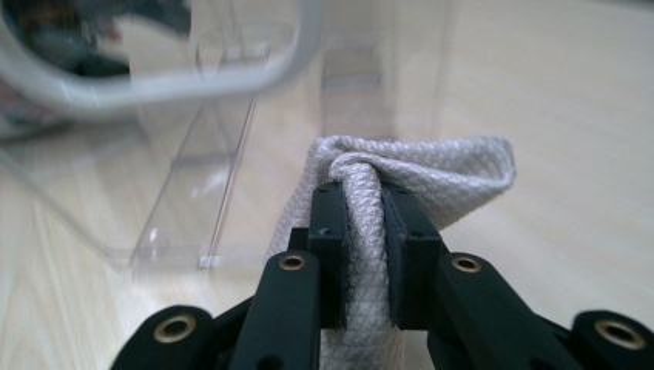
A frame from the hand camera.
Is pixel x=286, y=255 farther from the camera than pixel x=417, y=50, or is it the other way around? Format: JSON
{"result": "pixel x=417, y=50"}
Is pixel x=417, y=74 farther from the camera than pixel x=124, y=255, or is it the other way around? Format: JSON
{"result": "pixel x=417, y=74"}
Is pixel x=483, y=31 farther from the camera than pixel x=554, y=205, or is it the other way around? Format: JSON
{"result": "pixel x=483, y=31"}
Could you check if pixel x=383, y=182 is closer to the camera than 230 mm? Format: JSON
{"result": true}
